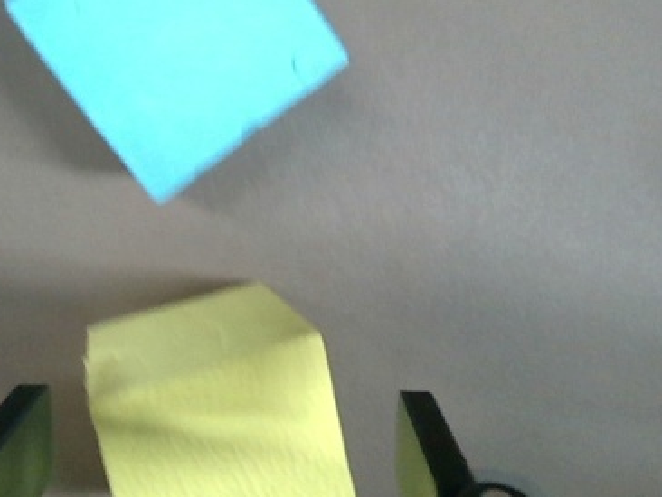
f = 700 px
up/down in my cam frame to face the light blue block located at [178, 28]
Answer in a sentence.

In the camera picture, the jaws need to travel toward the light blue block located at [178, 28] by going up.

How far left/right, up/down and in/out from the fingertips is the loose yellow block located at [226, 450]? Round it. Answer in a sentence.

Along the gripper's own axes, the loose yellow block located at [226, 450] is offset from the fingertips by 0 cm right, 1 cm down and 1 cm forward.

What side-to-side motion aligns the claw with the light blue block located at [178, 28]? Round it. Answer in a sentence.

For the fingers to line up with the light blue block located at [178, 28], the hand should shift 1 cm left.

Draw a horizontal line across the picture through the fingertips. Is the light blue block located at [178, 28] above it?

Yes.

